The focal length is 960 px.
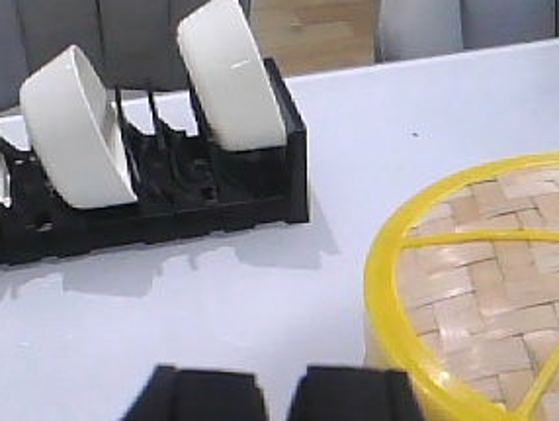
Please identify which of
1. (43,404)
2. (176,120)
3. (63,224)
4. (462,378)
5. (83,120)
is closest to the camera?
(462,378)

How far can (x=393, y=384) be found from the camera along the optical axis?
0.108m

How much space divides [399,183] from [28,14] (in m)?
0.919

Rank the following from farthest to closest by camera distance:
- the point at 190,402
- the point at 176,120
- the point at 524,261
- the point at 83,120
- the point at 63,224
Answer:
the point at 176,120 → the point at 63,224 → the point at 83,120 → the point at 524,261 → the point at 190,402

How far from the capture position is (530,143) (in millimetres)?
780

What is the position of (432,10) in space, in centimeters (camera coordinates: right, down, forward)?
(16.0, -20.8, 100.4)

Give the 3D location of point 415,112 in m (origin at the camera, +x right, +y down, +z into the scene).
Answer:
(0.118, -0.085, 0.831)

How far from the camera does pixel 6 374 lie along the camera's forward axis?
58.4 centimetres

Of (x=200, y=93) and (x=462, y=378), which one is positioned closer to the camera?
(x=462, y=378)

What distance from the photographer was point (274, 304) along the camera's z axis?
2.063 ft

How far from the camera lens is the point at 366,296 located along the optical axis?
0.415 metres

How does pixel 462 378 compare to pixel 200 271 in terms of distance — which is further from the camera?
pixel 200 271

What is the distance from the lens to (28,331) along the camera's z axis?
2.024ft

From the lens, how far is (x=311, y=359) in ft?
1.919

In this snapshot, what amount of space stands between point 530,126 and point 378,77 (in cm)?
15.6

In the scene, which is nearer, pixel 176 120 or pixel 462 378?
pixel 462 378

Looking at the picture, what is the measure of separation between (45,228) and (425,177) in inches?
11.40

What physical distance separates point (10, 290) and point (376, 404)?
58.2cm

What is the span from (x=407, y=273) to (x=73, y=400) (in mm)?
243

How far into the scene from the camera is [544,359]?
365mm

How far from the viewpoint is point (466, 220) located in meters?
0.442

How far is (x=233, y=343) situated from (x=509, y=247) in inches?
9.23

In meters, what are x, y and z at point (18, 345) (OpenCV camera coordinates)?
(-0.165, 0.085, 0.607)
